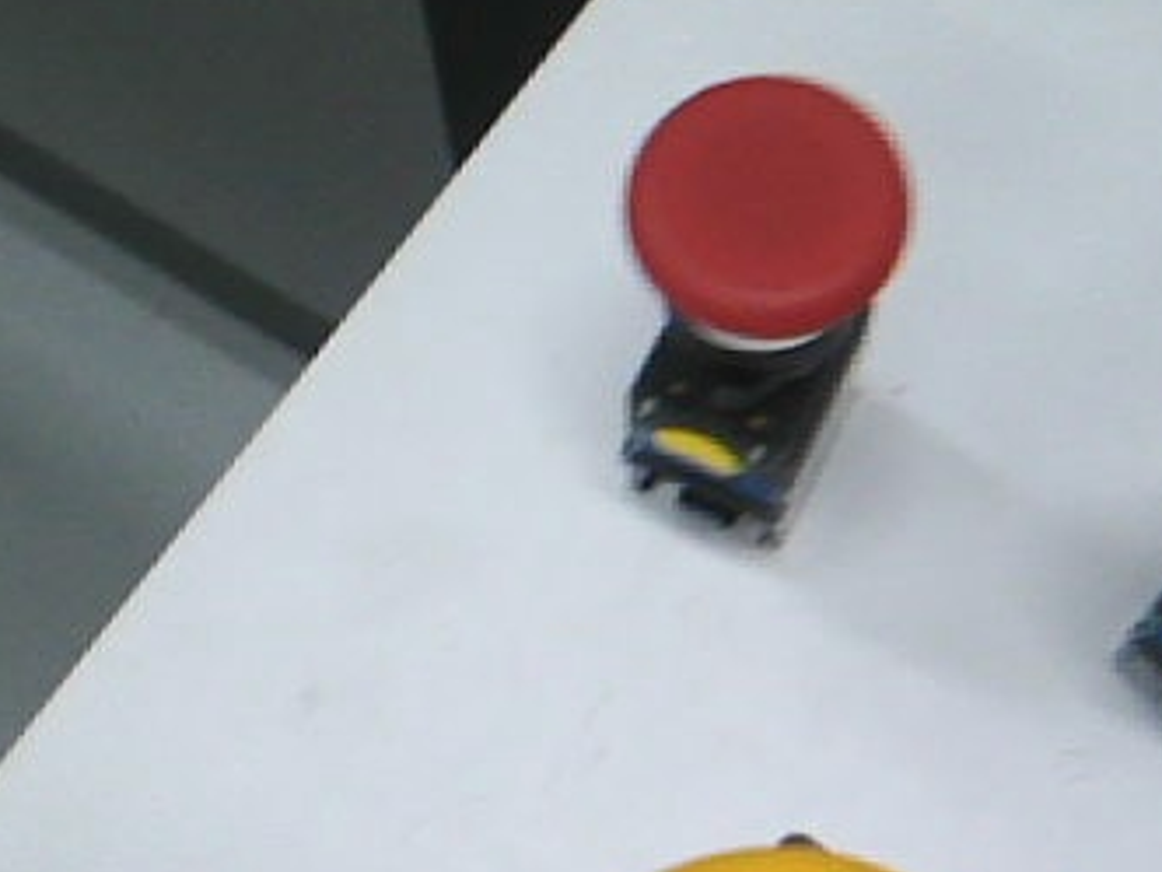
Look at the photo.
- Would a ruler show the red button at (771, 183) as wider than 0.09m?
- no
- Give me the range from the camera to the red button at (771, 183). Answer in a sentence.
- The red button at (771, 183) is at a depth of 22.8cm.
